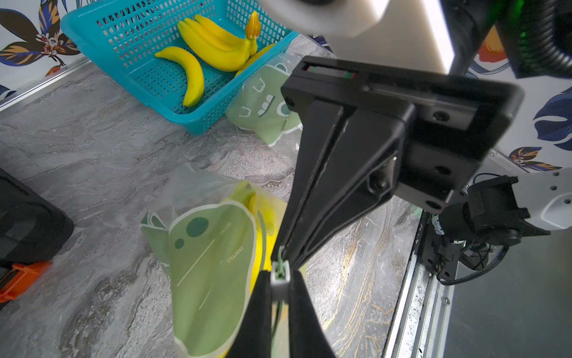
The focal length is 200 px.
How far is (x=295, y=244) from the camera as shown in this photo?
9.8cm

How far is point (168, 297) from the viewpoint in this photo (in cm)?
28.1

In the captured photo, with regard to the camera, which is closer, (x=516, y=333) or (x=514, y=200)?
(x=514, y=200)

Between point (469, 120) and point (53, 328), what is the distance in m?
0.444

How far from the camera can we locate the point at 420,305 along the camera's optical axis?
0.349 m

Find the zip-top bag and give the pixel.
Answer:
(210, 263)

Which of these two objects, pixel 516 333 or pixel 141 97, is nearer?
pixel 141 97

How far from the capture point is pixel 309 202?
100 millimetres

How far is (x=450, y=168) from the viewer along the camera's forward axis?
0.312 ft

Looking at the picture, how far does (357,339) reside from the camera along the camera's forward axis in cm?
31.0

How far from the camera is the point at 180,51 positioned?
1.358 ft

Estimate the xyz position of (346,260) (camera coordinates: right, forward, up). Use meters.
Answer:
(0.114, 0.352, -0.150)

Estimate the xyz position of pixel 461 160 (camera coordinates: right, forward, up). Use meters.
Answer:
(0.080, 0.089, 0.004)

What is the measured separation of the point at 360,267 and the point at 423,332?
0.135m

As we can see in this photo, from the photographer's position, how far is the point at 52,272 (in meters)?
0.266

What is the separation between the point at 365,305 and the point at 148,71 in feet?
1.897

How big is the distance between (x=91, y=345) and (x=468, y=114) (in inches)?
16.50

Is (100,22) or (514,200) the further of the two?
(100,22)
